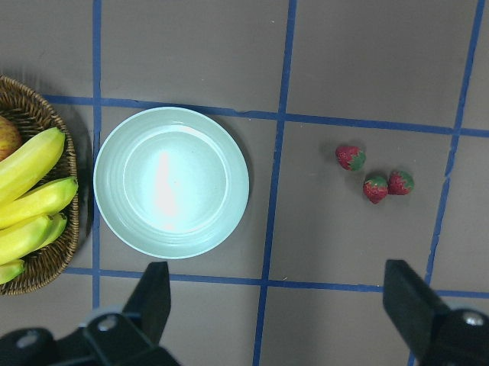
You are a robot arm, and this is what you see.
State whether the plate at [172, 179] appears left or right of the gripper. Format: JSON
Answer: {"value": "left"}
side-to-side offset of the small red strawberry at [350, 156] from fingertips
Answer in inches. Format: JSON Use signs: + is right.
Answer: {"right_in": 4.3}
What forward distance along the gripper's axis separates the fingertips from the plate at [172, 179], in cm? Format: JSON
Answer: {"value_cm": 31.3}
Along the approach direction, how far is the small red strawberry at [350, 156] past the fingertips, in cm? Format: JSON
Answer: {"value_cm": 30.8}
